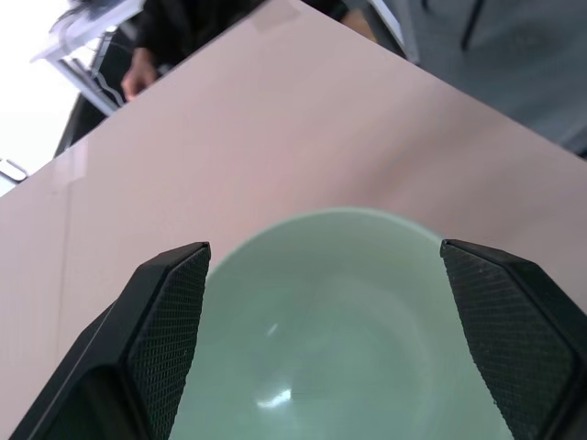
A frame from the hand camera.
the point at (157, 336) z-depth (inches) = 2.6
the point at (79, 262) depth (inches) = 14.9
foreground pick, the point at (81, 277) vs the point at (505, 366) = point at (505, 366)
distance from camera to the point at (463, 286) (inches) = 3.6
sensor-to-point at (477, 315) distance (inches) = 3.3
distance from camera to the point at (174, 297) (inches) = 2.9
